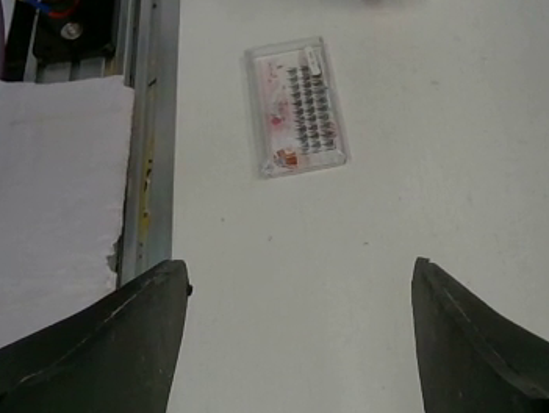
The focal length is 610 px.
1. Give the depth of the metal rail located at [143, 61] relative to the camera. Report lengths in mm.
526 millimetres
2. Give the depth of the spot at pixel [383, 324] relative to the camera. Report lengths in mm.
384 millimetres
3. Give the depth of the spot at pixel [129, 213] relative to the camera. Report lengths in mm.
458 millimetres
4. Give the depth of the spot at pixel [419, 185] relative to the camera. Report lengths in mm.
425 millimetres
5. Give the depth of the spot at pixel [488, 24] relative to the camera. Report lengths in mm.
482 millimetres
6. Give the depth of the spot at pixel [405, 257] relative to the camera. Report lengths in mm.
402 millimetres
